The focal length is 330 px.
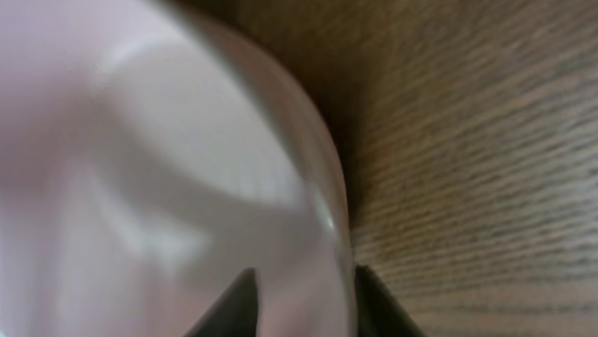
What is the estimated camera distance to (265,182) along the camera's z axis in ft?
0.306

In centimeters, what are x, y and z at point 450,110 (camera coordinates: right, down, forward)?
(3.5, -1.4, 7.6)

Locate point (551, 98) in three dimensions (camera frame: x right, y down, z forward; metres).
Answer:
(0.053, -0.015, 0.069)

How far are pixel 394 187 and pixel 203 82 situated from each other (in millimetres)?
58

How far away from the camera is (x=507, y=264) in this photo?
0.282 feet

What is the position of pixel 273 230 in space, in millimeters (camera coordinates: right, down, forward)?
(-8, 19, 99)

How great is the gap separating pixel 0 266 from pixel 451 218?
151mm

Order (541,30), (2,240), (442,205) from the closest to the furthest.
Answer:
(541,30) → (442,205) → (2,240)

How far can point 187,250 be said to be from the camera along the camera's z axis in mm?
117

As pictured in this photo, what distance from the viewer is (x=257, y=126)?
0.284 ft

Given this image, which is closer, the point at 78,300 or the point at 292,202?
the point at 292,202

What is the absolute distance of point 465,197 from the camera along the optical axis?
8.3cm

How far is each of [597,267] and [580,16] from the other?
58mm

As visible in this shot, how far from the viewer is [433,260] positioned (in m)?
0.093

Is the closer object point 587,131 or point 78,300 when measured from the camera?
point 587,131

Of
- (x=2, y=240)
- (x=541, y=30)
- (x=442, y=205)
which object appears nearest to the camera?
(x=541, y=30)

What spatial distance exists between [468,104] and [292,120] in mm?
41

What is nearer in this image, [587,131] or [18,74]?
[587,131]

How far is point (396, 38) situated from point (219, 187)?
63mm

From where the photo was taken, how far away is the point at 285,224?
97 mm

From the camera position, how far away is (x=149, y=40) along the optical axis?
86 millimetres

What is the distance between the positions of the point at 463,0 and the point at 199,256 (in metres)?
0.107

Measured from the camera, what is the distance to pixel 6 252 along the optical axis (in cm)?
11.7
